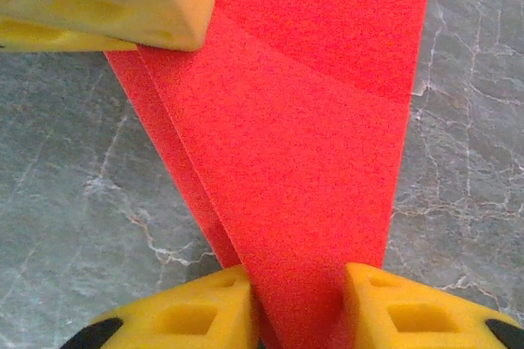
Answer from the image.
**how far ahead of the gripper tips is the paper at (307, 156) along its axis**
0.007 m

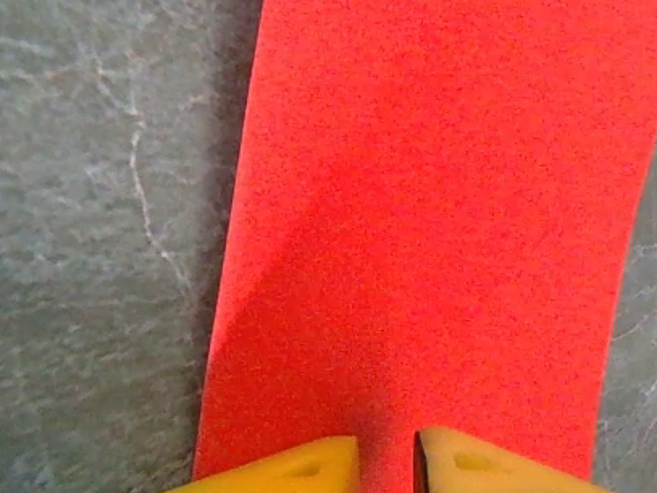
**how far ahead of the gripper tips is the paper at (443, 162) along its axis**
0.020 m

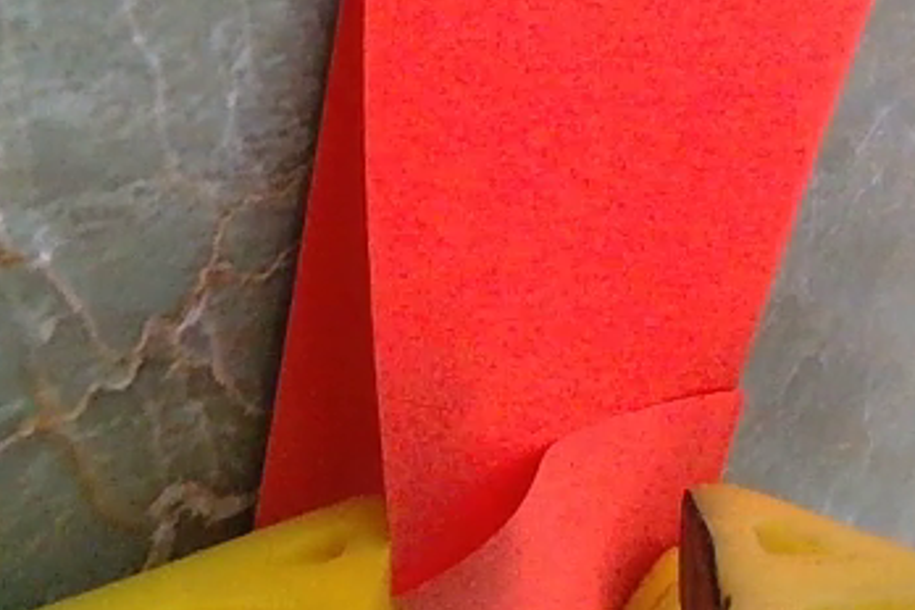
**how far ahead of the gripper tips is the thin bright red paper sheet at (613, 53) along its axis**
0.032 m

